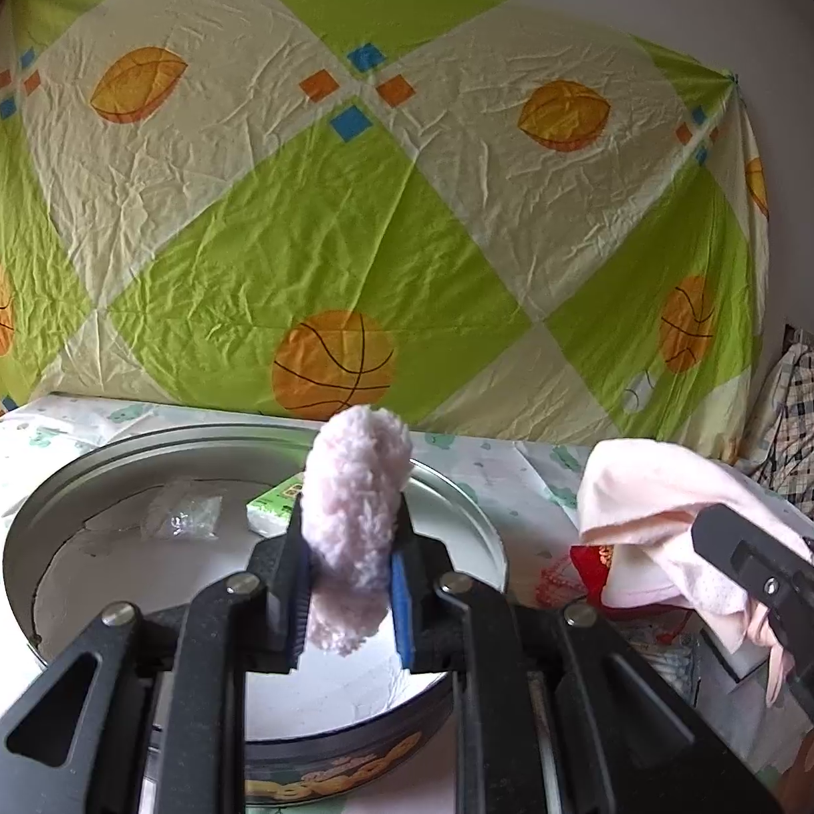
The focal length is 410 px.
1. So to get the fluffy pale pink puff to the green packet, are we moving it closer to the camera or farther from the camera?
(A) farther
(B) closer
(A) farther
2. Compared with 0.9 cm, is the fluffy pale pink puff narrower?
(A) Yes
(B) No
(B) No
